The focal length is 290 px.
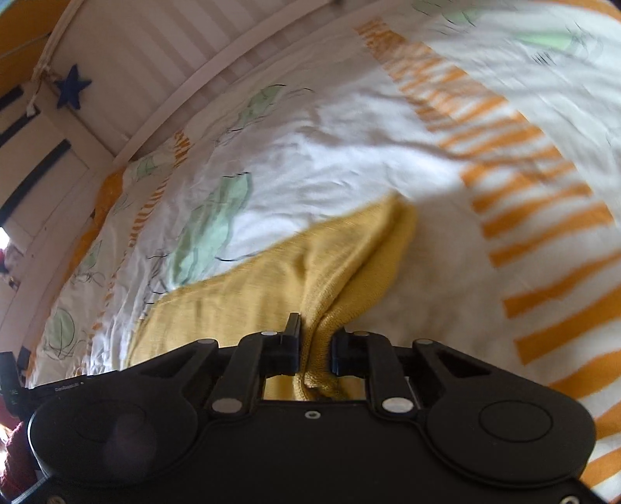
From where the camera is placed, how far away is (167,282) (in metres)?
0.460

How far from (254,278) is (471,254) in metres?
0.192

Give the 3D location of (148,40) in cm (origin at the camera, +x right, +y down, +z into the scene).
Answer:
(-68.9, -88.3, 81.5)

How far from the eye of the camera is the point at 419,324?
0.167m

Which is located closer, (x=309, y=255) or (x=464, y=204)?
(x=464, y=204)

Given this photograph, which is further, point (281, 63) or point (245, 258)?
point (281, 63)

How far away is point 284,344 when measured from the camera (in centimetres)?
10.3

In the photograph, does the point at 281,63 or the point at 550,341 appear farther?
the point at 281,63

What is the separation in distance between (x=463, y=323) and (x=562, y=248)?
0.082 metres

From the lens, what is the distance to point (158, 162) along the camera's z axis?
1089 millimetres

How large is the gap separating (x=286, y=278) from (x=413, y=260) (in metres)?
0.106

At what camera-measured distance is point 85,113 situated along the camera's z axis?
1.012 m

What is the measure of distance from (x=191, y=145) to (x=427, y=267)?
110.3 centimetres

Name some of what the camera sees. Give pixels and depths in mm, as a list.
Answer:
- duvet cover [330,155]: 352 mm
- yellow knit garment [248,295]: 263 mm

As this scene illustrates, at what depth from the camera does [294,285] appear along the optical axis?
23.2 cm

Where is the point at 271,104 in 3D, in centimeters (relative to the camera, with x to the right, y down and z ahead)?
(-11.5, -40.1, 71.1)

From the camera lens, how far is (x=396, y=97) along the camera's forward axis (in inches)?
14.38

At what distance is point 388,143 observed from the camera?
11.57 inches
